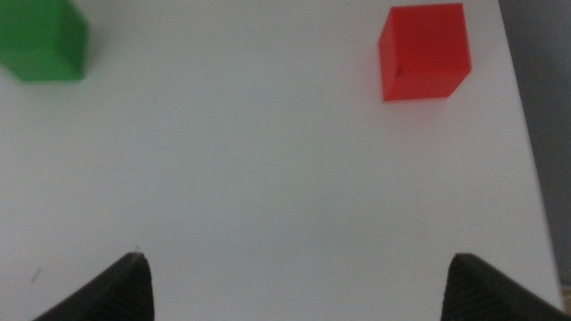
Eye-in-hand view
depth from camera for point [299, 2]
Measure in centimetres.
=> 39cm
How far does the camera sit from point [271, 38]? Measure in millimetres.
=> 386mm
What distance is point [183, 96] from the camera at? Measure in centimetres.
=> 38cm
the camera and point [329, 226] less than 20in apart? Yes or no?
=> Yes
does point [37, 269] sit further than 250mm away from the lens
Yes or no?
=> Yes
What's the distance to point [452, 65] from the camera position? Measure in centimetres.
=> 32cm
